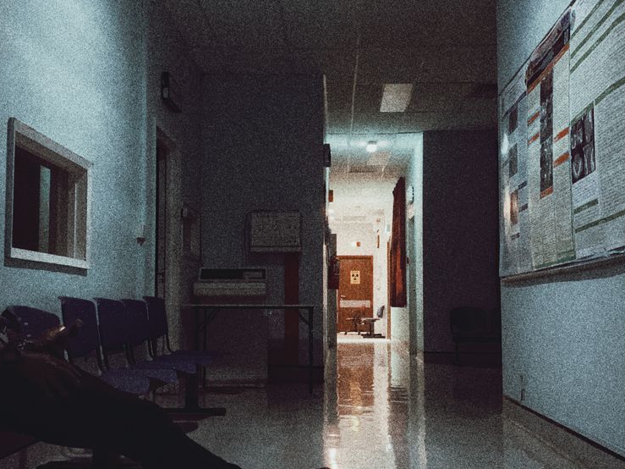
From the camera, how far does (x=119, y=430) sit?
1768 mm

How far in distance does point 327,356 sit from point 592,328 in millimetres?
6231

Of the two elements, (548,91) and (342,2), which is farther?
(342,2)

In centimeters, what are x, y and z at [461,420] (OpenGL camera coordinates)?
(97, -121, -442)

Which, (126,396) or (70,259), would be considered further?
(70,259)

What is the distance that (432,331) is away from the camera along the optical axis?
9.69 metres

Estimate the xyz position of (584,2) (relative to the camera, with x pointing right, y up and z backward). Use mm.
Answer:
(1245, 1059, -3226)

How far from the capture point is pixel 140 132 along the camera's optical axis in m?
5.10

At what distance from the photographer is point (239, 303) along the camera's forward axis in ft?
21.5

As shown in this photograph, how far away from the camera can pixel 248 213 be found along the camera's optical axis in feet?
23.5

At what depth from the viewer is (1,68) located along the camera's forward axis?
9.26ft

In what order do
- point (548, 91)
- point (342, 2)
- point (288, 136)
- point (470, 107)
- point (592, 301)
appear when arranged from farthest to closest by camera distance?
point (470, 107) > point (288, 136) > point (342, 2) > point (548, 91) > point (592, 301)

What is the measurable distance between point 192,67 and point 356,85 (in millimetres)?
1855

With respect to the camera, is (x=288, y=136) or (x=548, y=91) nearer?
(x=548, y=91)

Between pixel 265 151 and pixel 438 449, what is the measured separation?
4402mm

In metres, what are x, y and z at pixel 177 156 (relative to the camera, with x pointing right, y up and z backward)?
(-1.23, 0.70, -6.23)

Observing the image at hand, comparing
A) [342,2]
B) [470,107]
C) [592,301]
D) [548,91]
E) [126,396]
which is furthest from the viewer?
[470,107]

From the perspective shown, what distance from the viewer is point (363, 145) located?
415 inches

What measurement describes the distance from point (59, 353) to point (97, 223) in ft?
7.01

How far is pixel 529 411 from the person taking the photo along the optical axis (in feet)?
13.4

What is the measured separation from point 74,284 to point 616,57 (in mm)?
2820

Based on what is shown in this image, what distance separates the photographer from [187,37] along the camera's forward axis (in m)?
6.43

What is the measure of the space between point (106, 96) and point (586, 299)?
9.88ft
